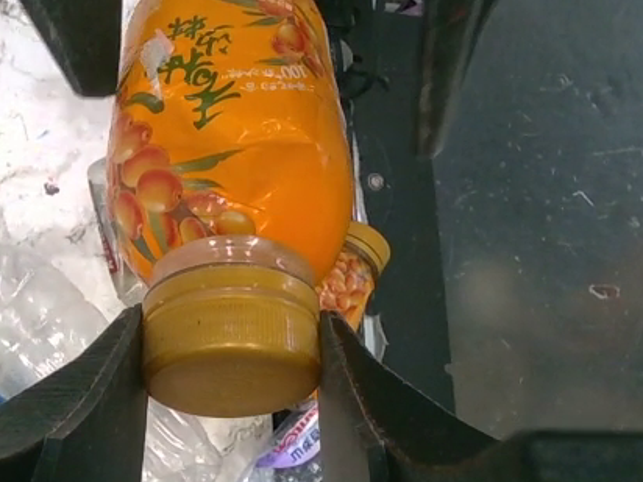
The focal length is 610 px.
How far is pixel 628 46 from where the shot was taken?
54.9cm

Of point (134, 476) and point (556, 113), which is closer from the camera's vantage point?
point (134, 476)

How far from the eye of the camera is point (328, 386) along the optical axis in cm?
12.5

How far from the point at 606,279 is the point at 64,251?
39.6cm

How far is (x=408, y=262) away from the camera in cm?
43.5

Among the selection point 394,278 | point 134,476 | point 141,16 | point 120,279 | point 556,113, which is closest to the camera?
point 134,476

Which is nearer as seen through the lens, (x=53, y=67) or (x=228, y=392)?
(x=228, y=392)

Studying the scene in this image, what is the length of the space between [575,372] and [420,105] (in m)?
0.395

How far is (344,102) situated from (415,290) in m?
0.144

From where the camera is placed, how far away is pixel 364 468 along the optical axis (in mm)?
85

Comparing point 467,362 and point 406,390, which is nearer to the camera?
point 406,390

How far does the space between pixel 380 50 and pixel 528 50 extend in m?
0.134

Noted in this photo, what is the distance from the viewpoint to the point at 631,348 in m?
0.481

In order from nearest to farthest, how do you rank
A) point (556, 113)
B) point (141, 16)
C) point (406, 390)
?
1. point (406, 390)
2. point (141, 16)
3. point (556, 113)

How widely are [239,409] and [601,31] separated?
527 mm

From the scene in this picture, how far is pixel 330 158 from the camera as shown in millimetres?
145

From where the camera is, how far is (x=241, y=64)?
0.145 meters

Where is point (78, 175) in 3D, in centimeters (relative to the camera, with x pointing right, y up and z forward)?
(-15.5, 4.2, 37.8)

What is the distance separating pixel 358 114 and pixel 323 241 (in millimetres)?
320

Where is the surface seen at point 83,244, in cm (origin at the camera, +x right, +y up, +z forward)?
(-14.9, -0.2, 37.0)

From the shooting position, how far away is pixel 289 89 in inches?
5.68

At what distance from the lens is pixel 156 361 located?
0.392 ft

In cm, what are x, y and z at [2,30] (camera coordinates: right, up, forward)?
(-20.9, 13.8, 38.2)
